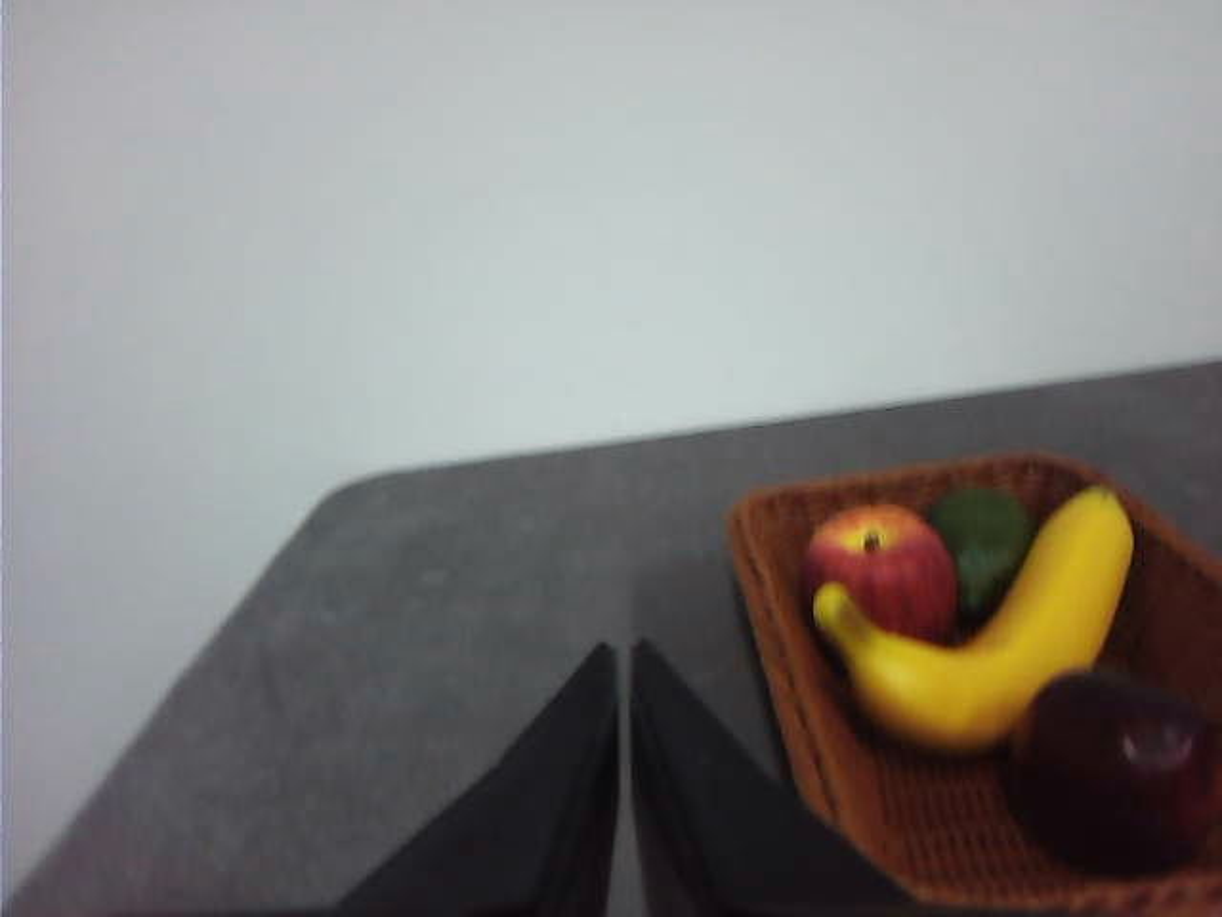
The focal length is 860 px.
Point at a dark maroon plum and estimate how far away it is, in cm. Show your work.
Position in the image: (1114, 767)
Endpoints: (1070, 862), (1158, 688)
Size in the image = √((1158 - 1070)² + (862 - 688)²) = 195 px
Actual size ≈ 6.5 cm
Distance from the camera = focal length · actual size / size in the image = 860 · 6.5 / 195 = 28.7 cm
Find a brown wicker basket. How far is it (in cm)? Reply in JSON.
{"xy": [917, 803], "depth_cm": 33.1}
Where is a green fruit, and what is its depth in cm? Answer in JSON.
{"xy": [986, 539], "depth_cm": 41.4}
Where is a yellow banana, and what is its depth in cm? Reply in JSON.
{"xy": [1003, 621], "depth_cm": 36.5}
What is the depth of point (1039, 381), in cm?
76.4
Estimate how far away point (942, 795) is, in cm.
33.3
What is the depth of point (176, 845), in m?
0.378
